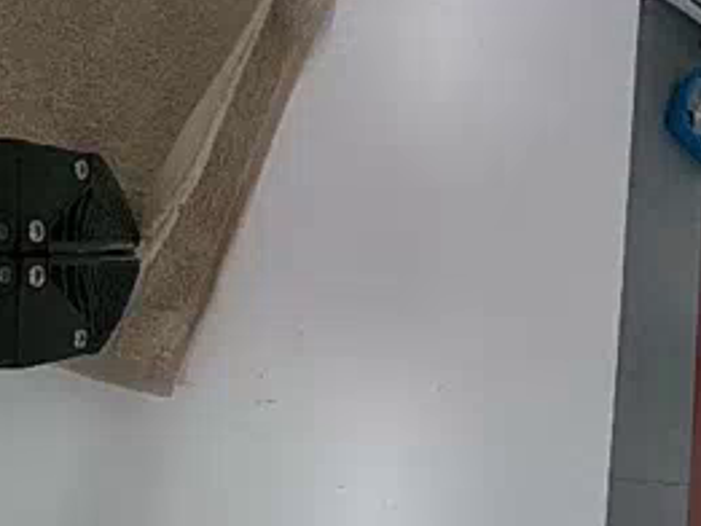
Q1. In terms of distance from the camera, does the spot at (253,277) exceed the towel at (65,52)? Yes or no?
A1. Yes

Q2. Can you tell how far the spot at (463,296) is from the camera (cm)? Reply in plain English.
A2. It's 36.3 cm away.

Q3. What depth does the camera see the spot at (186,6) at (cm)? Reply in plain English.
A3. Estimated at 27.4 cm.

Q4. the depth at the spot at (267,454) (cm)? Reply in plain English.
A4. 29.1 cm.

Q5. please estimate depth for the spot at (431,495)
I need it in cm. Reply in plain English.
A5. The camera is 34.1 cm from the spot at (431,495).

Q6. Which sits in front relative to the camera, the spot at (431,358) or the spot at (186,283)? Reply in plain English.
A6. The spot at (186,283), I think.

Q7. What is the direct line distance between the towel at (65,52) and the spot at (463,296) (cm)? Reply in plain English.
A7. Approximately 25.2 cm.

